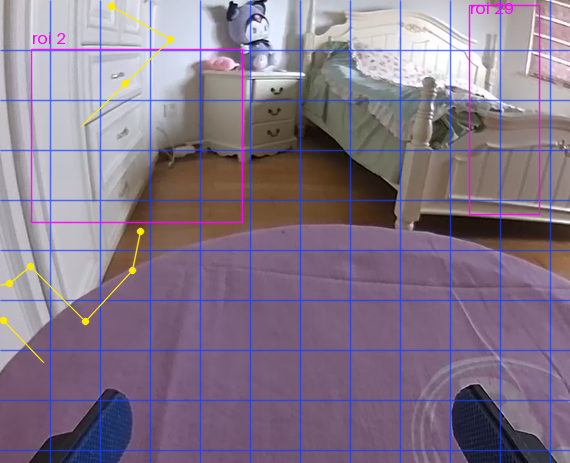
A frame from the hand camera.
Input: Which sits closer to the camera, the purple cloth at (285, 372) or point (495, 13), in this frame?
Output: The purple cloth at (285, 372).
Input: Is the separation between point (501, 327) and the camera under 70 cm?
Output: Yes.
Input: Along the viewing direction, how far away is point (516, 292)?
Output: Approx. 32 cm.
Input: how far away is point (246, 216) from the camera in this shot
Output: Approx. 185 cm.
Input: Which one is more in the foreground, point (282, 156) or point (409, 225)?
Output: Point (409, 225).
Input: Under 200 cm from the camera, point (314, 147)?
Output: No.
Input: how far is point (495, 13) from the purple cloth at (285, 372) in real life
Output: Approx. 437 cm.
